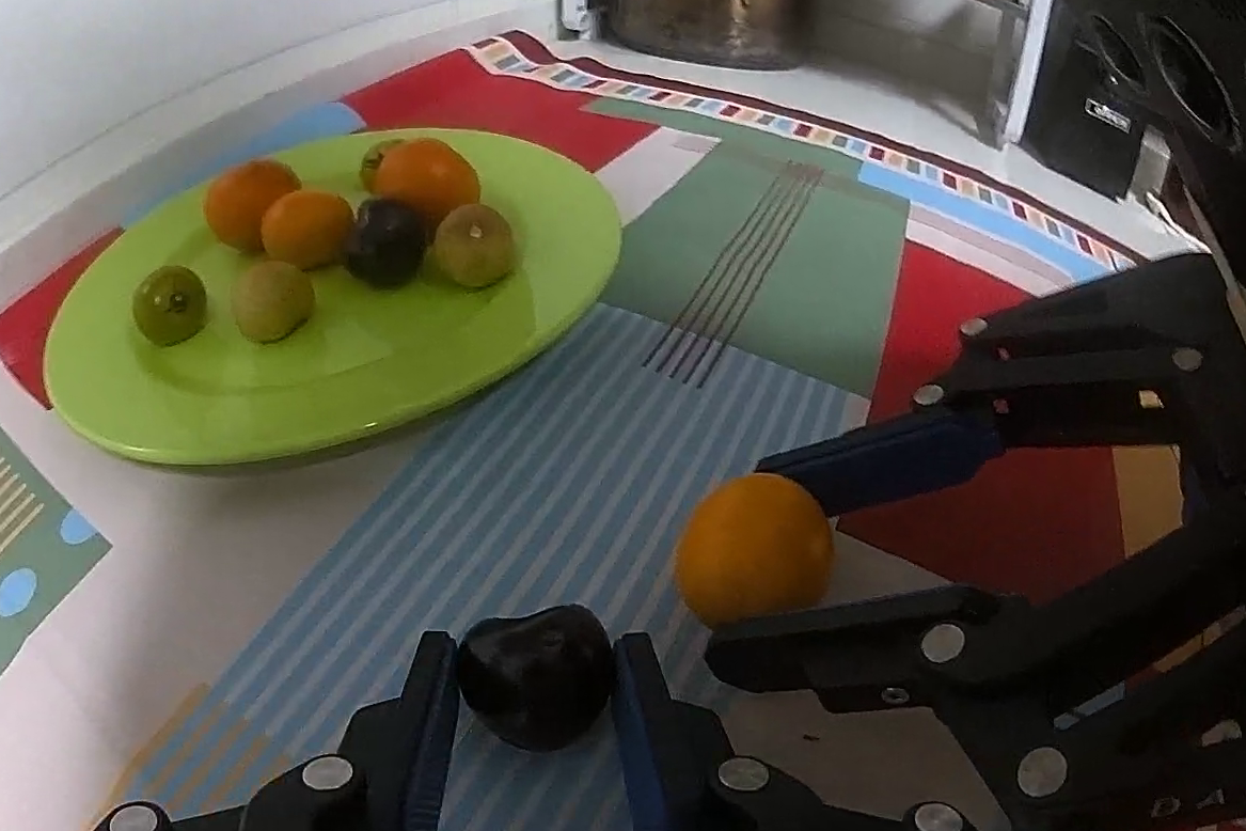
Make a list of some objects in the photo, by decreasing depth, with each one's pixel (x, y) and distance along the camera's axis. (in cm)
1. green round fruit: [170, 307]; 19.3 cm
2. green oval plate: [367, 362]; 19.2 cm
3. green round fruit: [270, 299]; 19.1 cm

